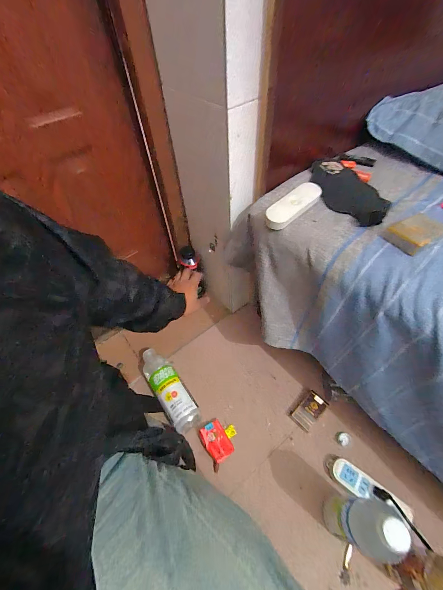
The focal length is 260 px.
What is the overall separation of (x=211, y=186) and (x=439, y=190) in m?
0.492

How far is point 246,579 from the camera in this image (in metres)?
0.280

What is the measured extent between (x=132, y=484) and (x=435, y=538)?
0.655m

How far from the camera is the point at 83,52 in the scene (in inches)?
19.53

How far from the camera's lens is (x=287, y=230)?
47.8cm

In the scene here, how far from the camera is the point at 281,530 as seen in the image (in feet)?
1.778

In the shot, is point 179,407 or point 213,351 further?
point 213,351

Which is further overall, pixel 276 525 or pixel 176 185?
pixel 176 185

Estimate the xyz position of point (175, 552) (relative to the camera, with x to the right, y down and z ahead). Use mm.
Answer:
(-50, 280, 281)

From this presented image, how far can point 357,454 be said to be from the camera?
24.44 inches

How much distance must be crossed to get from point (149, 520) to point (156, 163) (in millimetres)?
712

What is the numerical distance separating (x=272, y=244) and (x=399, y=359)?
0.292 m

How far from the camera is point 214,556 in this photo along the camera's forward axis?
11.30 inches

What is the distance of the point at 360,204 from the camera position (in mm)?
478

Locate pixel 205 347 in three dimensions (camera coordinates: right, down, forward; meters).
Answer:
(-0.051, 0.167, 0.815)

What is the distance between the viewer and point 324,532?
54.1 centimetres

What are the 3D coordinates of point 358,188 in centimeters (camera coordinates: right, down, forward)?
(26.4, -20.6, 49.8)

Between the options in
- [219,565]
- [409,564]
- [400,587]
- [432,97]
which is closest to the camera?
[219,565]

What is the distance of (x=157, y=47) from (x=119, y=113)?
187 millimetres

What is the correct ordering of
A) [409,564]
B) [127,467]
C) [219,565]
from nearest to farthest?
[219,565] → [127,467] → [409,564]

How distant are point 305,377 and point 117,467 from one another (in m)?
0.532

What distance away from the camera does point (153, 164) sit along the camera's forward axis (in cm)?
67.5

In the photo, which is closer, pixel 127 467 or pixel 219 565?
pixel 219 565
